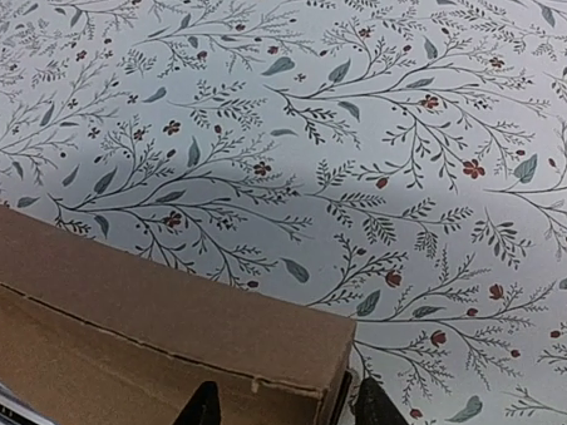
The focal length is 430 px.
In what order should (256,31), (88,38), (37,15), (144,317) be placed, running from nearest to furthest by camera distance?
(144,317) < (256,31) < (88,38) < (37,15)

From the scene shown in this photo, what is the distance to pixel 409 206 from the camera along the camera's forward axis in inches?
13.01

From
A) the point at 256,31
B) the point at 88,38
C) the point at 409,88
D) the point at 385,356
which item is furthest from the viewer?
the point at 88,38

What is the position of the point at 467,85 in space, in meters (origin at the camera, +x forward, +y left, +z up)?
(0.362, -0.172, 0.116)

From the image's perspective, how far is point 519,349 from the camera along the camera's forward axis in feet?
0.898

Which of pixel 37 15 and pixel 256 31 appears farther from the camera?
pixel 37 15

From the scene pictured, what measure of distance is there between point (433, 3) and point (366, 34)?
3.63 inches

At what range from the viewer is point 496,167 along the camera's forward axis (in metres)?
0.329

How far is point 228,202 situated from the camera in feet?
1.173

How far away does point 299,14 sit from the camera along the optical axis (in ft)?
1.411

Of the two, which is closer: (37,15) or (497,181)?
(497,181)

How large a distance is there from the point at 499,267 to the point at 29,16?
0.705m

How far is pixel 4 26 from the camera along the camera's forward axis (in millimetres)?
547

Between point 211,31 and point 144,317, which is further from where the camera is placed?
point 211,31

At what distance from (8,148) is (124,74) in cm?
17.0

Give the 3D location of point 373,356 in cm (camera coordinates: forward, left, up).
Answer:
(29.3, -6.4, -10.4)

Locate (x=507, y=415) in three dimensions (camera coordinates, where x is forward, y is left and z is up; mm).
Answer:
(257, -160, -149)

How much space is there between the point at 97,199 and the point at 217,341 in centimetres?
32.9

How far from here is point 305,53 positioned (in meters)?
0.407

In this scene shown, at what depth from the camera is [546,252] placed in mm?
295

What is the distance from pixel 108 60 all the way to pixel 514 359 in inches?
19.98

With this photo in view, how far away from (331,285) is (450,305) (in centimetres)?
9.1

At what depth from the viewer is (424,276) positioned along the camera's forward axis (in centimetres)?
30.7
